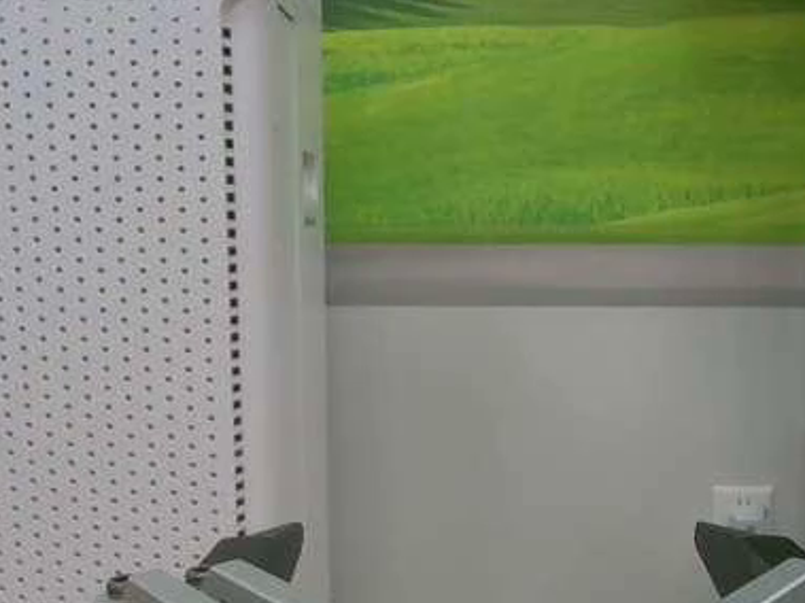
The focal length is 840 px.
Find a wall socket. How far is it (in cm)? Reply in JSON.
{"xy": [740, 504], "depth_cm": 119.8}
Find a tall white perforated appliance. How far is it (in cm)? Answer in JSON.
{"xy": [52, 376], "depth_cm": 68.9}
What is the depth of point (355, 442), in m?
1.208
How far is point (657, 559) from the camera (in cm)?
122.6
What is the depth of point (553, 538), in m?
1.225
